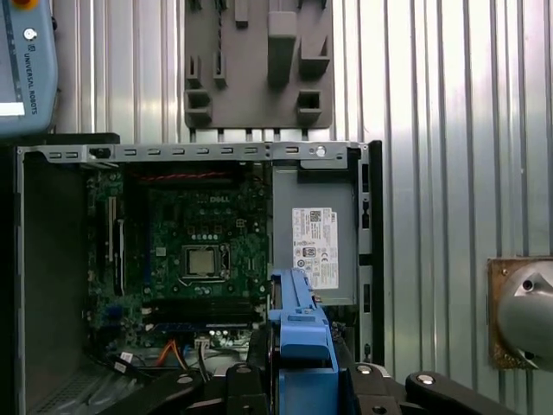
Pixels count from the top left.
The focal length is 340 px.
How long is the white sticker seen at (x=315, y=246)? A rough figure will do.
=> Roughly 76 millimeters.
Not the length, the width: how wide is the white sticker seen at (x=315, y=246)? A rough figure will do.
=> Roughly 42 millimeters.
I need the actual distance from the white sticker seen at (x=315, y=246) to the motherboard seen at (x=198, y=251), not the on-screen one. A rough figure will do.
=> Roughly 196 millimeters.
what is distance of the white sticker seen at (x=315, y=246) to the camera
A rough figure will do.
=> Roughly 327 millimeters.
